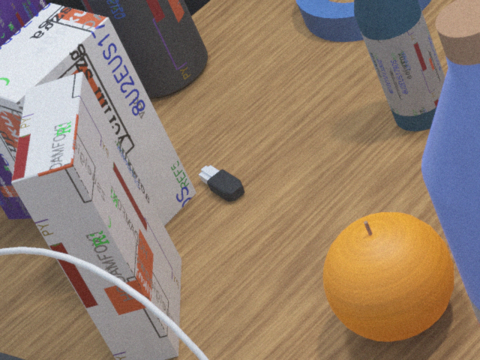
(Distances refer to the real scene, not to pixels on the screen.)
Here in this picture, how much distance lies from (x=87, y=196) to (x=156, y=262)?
116 mm

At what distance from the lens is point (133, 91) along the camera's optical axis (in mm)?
1149

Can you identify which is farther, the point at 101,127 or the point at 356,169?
the point at 356,169

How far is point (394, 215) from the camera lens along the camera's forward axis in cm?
101.1

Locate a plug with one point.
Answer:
[222, 183]

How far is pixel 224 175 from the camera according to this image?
1202mm

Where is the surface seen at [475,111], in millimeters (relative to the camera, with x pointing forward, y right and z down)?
(729, 105, -31)

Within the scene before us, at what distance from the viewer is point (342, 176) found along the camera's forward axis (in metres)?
1.171

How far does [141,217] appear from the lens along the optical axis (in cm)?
109.7

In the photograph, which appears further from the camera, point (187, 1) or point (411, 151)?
point (187, 1)

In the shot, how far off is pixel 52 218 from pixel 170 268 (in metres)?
0.142

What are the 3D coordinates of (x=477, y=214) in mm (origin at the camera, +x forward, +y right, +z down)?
(744, 108, 16)

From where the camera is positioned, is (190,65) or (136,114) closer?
(136,114)

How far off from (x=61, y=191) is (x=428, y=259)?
228 mm

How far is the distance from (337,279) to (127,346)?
0.549ft

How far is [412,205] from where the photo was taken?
44.16 inches

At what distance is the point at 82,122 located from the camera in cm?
103.0

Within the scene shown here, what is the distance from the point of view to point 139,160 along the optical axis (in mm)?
1168
